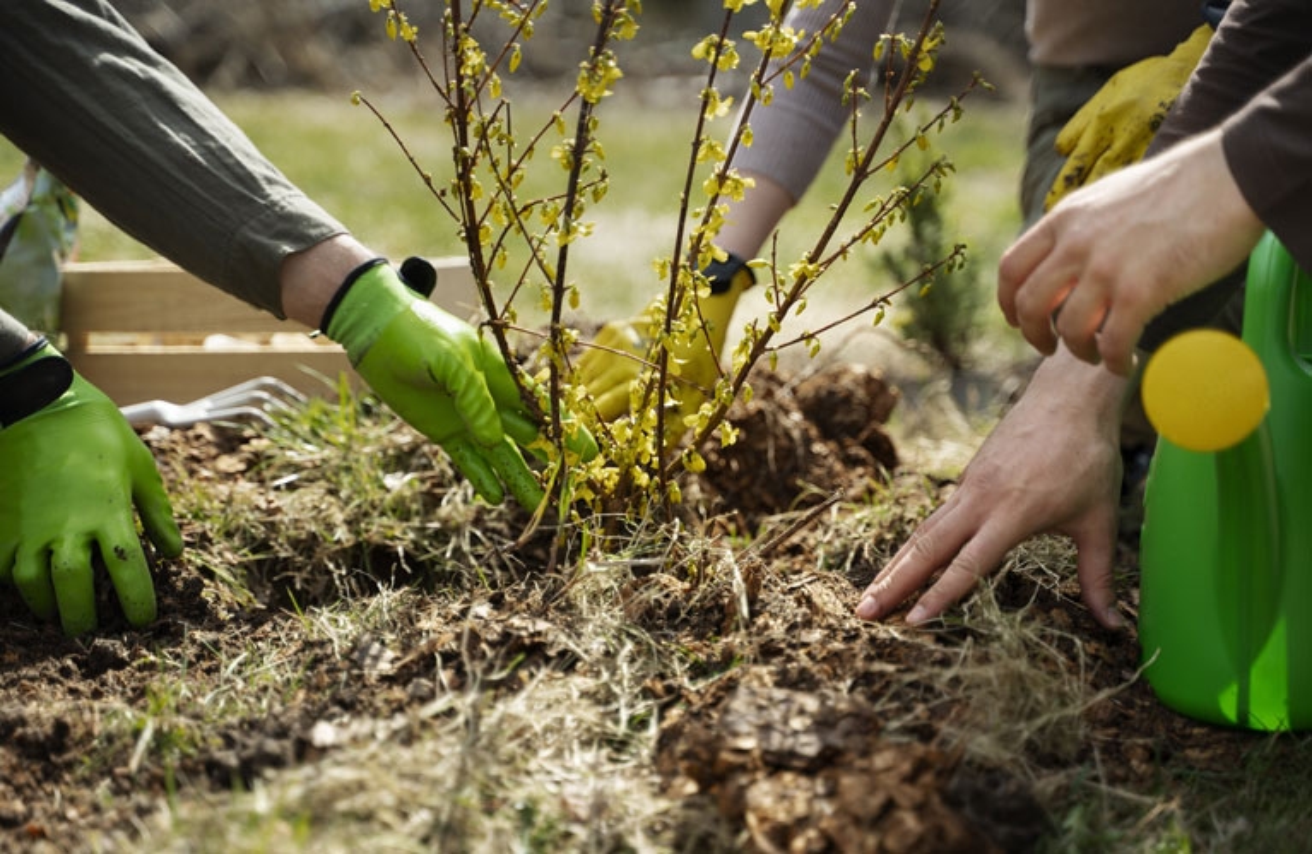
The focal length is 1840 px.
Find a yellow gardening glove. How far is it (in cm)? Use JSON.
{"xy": [1124, 117], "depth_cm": 139.4}
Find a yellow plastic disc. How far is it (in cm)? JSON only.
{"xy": [1205, 391], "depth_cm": 104.6}
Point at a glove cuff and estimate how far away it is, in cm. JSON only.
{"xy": [366, 307], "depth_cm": 134.1}
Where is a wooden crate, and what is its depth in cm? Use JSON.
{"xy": [200, 331], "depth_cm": 174.3}
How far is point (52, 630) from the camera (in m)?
1.27
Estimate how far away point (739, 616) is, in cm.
120.2
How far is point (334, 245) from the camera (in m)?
1.36
